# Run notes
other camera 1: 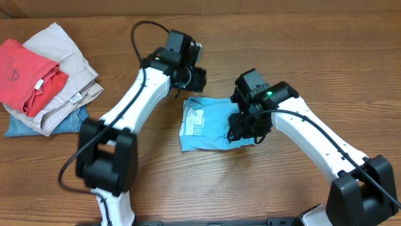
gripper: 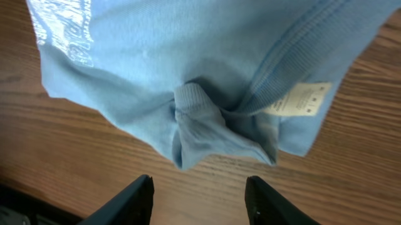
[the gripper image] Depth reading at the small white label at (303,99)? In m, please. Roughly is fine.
approx. 0.14 metres

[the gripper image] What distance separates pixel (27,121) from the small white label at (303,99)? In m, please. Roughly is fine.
approx. 0.31 metres

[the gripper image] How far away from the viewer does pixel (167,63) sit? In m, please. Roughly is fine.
approx. 0.15 metres

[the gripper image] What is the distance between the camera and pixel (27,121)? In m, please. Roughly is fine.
approx. 0.26 metres

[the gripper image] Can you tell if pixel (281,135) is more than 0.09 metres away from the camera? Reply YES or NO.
YES

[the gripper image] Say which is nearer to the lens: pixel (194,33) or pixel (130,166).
pixel (194,33)

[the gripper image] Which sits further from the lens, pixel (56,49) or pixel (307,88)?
pixel (56,49)

